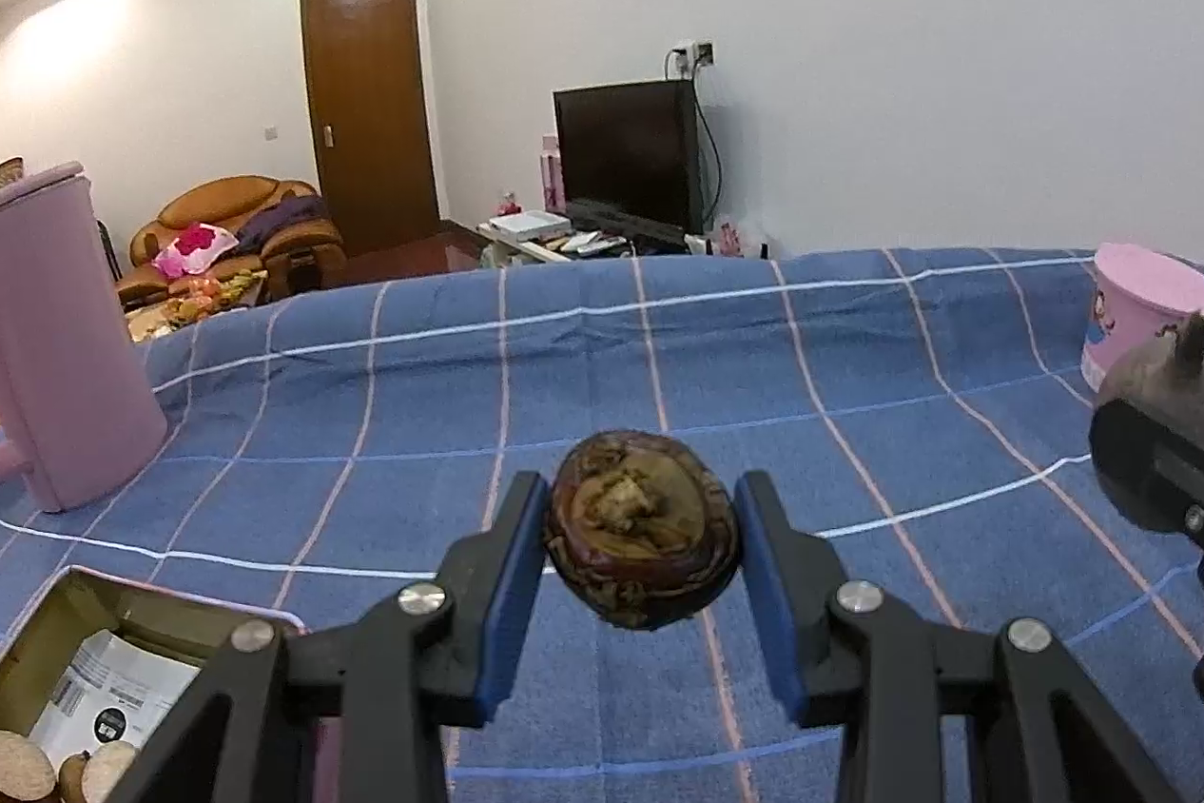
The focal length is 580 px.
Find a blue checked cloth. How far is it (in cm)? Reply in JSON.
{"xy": [753, 357], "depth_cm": 34.6}
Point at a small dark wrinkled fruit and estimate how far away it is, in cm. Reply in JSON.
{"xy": [641, 542], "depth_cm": 10.1}
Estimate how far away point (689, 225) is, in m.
1.620
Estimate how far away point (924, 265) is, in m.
0.371
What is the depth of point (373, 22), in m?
3.485
